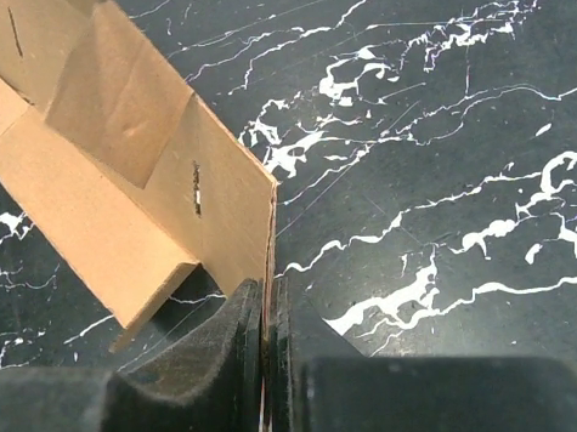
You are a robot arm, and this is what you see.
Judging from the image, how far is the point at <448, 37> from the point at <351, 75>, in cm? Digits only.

6.1

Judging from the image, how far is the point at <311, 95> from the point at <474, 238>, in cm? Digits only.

12.2

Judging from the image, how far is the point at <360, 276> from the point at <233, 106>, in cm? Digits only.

12.7

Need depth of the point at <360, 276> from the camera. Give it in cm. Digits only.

24.3

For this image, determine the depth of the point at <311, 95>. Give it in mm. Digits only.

282

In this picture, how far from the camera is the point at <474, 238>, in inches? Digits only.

9.5

